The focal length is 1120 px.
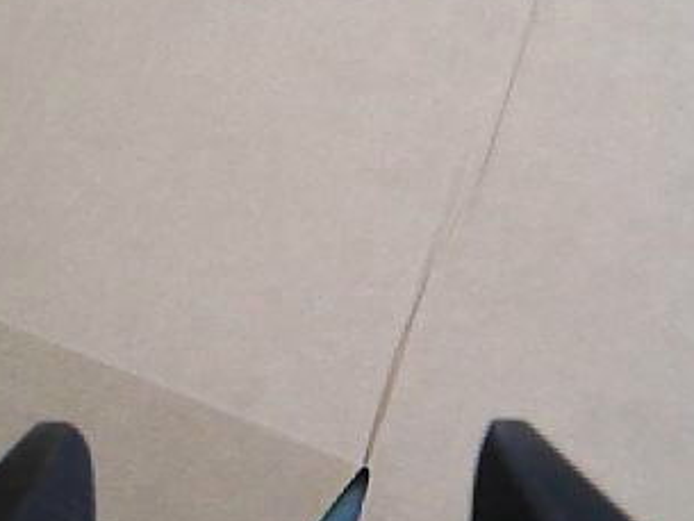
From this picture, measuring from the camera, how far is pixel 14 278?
12.73 inches

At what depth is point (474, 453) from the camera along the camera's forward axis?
1.035 ft

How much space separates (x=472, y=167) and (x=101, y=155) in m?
0.114

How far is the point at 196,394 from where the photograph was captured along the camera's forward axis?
12.39 inches

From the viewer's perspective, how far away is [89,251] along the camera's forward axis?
0.328m

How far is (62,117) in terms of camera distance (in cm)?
34.4

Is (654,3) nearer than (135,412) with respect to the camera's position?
No

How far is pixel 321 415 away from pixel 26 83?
14.1 centimetres

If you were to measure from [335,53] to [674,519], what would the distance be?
6.67 inches

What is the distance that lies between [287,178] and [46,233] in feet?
0.244

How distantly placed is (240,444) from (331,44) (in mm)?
133

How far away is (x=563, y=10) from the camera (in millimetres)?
374

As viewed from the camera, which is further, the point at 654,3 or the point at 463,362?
the point at 654,3

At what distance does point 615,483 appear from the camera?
0.316m

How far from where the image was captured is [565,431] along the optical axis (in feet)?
1.051

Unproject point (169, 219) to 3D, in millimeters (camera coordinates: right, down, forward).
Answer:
(-53, -12, 334)

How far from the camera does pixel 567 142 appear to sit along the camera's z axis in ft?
1.166

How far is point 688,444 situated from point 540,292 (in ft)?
0.187

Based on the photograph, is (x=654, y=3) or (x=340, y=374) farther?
(x=654, y=3)

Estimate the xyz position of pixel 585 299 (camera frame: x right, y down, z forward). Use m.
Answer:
(0.069, 0.011, 0.336)

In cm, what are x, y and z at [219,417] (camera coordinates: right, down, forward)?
(-3.6, 4.4, 31.3)
